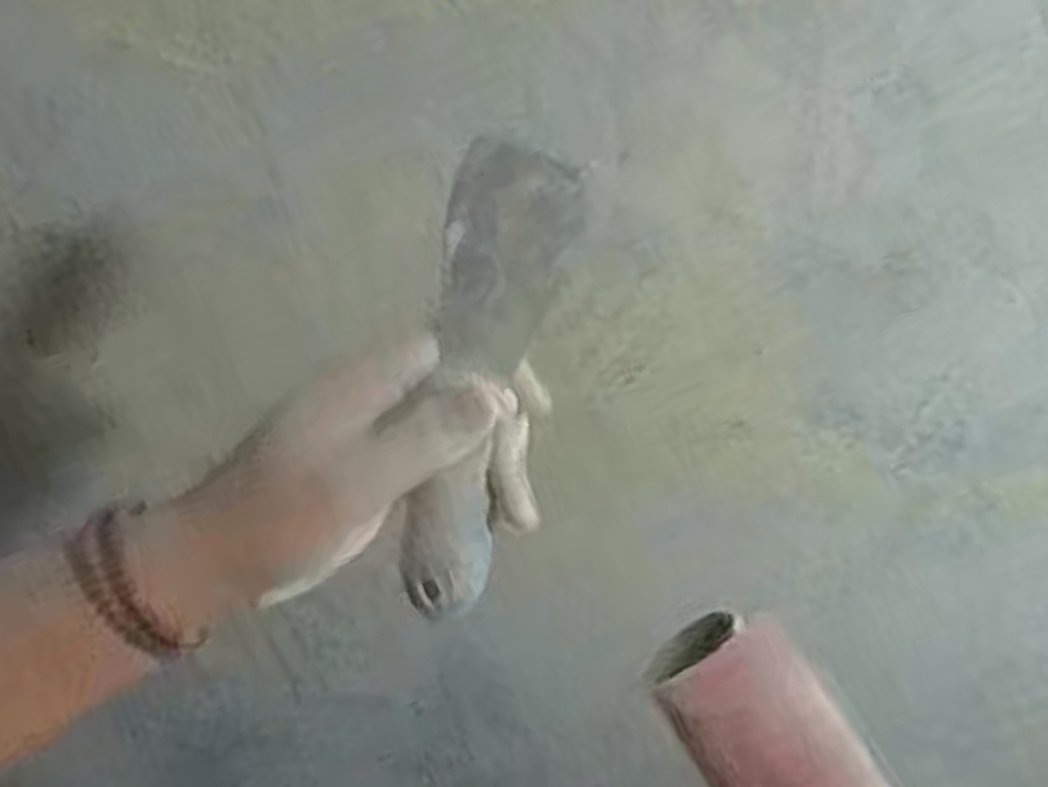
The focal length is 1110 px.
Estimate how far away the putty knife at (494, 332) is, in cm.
38.6
